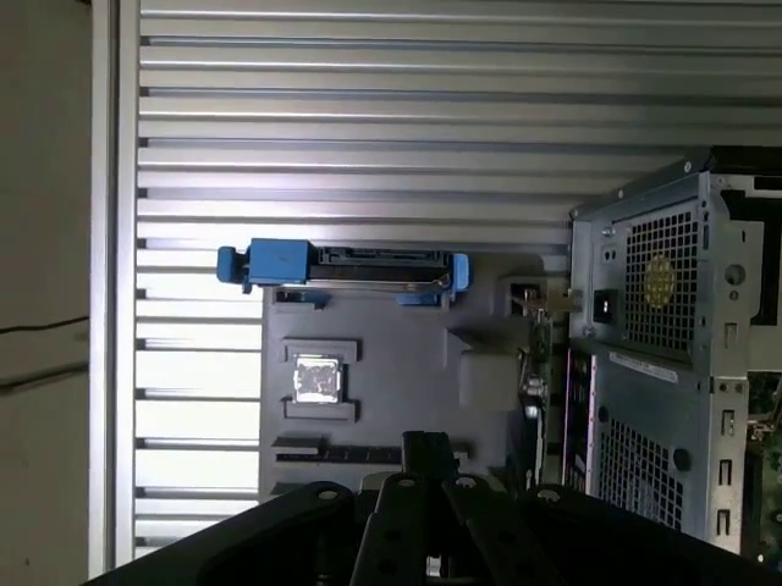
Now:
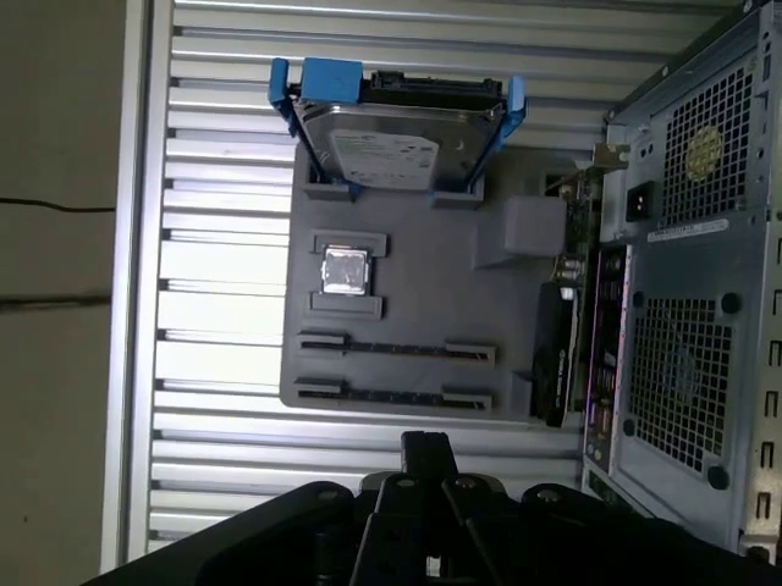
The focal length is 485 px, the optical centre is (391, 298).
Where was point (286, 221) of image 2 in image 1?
[258, 327]
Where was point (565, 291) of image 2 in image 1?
[529, 409]
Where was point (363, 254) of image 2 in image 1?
[334, 363]
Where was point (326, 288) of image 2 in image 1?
[299, 398]
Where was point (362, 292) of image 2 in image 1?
[335, 400]
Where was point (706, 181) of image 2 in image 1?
[662, 311]
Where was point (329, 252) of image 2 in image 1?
[300, 362]
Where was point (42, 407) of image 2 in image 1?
[40, 450]
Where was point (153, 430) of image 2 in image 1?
[136, 536]
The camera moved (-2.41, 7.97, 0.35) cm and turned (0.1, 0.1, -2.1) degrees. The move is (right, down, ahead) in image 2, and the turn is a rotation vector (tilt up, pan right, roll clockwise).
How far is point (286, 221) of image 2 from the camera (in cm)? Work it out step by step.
Match in image 1: (258, 327)
Lens distortion: small
With the camera's turn undone = (258, 327) rotated by (-0.1, -0.1, 2.1) degrees = (256, 323)
Disparity in y = 323 - 221 = 102 px
Pixels from centre = 323 - 298 = 25 px
Depth = (focal length * move down - pixels from centre * move ahead) / disparity = (485 * 7.97 - 25 * 0.35) / 102 = (3865.45 - 8.75) / 102 = 3856.7 / 102 = 37.8 cm
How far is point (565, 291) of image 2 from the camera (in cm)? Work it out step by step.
Match in image 1: (529, 409)
Lens distortion: small
With the camera's turn undone = (529, 409) rotated by (-0.1, -0.1, 2.1) degrees = (524, 415)
Disparity in y = 415 - 291 = 124 px
Pixels from centre = 415 - 298 = 117 px
Depth = (focal length * move down - pixels from centre * move ahead) / disparity = (485 * 7.97 - 117 * 0.35) / 124 = (3865.45 - 40.95) / 124 = 3824.5 / 124 = 30.8 cm
